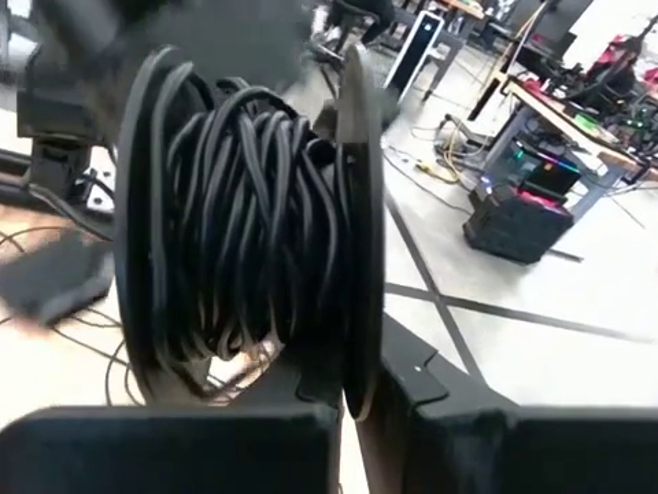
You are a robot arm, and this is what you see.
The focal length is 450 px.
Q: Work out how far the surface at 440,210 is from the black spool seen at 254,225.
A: From the surface at 440,210 to the black spool seen at 254,225 it is 2.89m.
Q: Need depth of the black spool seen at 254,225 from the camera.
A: The picture puts the black spool seen at 254,225 at a depth of 0.09m.
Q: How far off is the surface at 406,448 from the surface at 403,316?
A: The estimated distance from the surface at 406,448 to the surface at 403,316 is 1.88m.
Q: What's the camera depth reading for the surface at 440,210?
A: From the viewpoint of this photo, the surface at 440,210 is 2.88m away.
